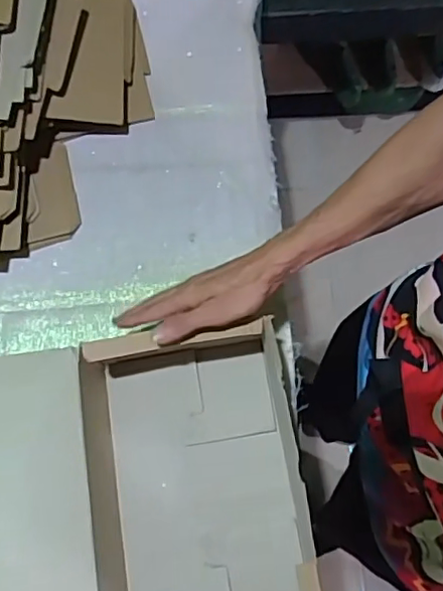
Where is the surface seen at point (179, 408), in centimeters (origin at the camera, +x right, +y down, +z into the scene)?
(-4.7, 13.0, 67.9)

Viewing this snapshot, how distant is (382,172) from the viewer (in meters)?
0.488

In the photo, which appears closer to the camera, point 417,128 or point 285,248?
point 417,128

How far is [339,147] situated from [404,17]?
64.6 cm

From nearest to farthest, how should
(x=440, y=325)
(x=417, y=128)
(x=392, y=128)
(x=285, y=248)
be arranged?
(x=440, y=325) < (x=417, y=128) < (x=285, y=248) < (x=392, y=128)

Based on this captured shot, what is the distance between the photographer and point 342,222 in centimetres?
51.4

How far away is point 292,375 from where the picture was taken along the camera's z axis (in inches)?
27.20

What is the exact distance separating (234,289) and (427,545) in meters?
0.286

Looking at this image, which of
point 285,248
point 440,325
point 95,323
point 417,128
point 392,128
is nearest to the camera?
point 440,325

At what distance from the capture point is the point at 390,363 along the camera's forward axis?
0.528 meters

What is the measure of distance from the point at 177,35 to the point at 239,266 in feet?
1.463

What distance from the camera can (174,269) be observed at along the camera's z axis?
75.0 cm

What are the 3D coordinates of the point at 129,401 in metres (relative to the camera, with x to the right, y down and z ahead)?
(-0.104, 0.121, 0.677)

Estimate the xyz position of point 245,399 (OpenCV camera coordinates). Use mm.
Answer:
(29, 121, 683)

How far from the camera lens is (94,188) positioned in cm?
78.7

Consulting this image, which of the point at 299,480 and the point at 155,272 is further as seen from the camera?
the point at 155,272

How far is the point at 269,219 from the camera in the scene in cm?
77.0

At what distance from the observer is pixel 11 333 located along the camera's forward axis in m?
0.725

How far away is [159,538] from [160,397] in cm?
15.1

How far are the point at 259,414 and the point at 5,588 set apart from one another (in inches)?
11.94

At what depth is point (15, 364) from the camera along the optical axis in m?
0.594

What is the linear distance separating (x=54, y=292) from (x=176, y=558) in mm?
345
